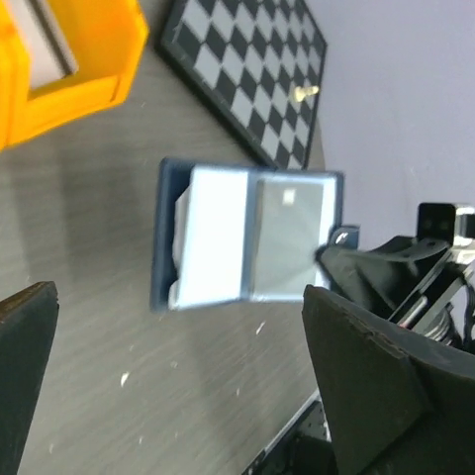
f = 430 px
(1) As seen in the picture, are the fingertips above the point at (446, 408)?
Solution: Yes.
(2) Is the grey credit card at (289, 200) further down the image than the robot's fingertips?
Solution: No.
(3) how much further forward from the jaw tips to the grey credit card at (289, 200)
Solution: About 0.144 m.
